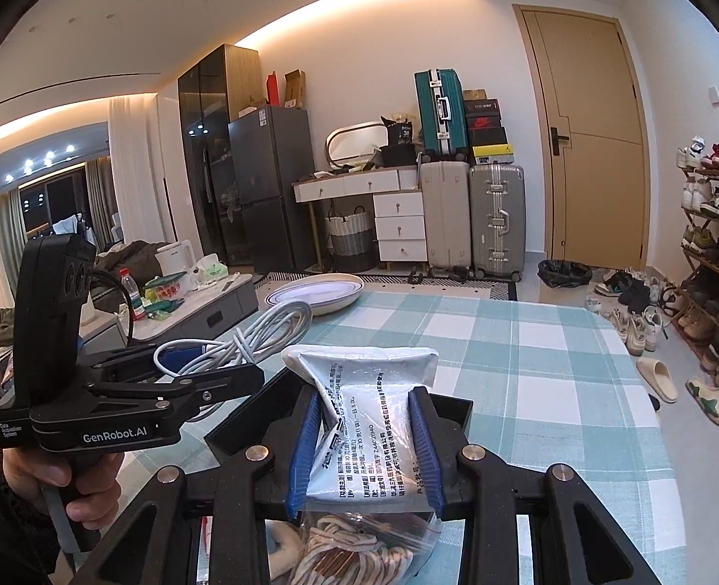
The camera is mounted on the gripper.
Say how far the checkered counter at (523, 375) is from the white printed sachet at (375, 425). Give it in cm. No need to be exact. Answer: Close to 30 cm.
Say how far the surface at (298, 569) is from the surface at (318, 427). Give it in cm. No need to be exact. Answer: Close to 11 cm.
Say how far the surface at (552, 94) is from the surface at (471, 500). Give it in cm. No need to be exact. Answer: Close to 256 cm.
